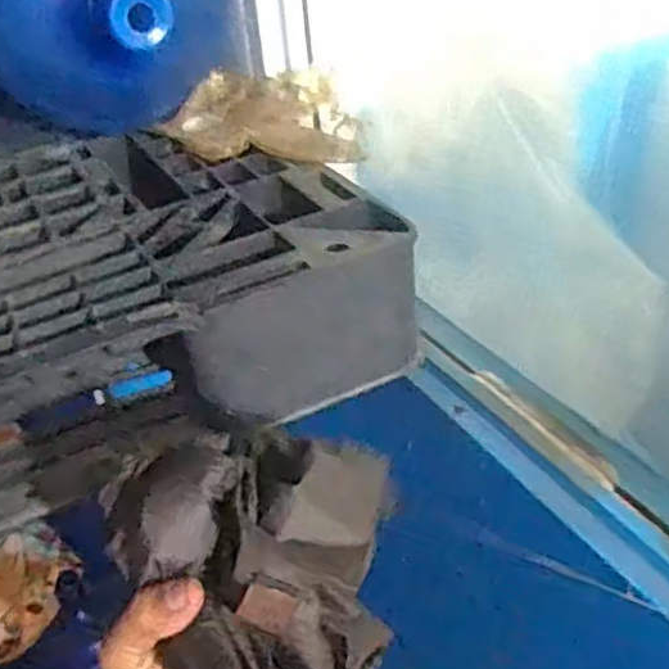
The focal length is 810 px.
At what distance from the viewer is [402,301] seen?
2.042ft

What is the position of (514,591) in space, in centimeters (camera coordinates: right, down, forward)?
(32.1, 45.8, 145.8)

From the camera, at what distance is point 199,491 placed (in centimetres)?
39.8

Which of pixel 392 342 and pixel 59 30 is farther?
pixel 59 30

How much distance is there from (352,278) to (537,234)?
29.50 inches

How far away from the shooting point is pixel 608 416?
132.7cm

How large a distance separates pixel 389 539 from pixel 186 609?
1.274 meters

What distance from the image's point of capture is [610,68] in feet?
4.485

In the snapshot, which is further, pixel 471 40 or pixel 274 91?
pixel 471 40

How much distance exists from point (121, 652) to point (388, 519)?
1.262 meters

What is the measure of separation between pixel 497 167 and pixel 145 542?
39.46 inches

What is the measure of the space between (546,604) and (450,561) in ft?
0.687

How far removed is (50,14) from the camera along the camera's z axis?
793 mm

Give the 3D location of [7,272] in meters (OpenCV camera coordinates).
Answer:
(-0.265, -0.050, 0.649)

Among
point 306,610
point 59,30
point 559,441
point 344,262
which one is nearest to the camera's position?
point 306,610

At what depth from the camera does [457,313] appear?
1.348 m

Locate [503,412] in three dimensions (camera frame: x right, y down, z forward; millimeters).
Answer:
(149, 69, 717)

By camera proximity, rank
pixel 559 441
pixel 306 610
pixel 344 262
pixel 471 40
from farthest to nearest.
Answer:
pixel 471 40, pixel 559 441, pixel 344 262, pixel 306 610

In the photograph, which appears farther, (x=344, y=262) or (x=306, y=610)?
(x=344, y=262)

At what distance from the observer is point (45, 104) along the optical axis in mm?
851

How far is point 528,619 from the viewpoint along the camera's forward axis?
1.425 meters

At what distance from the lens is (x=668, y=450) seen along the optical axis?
1.544m

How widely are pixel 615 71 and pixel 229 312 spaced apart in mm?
1077
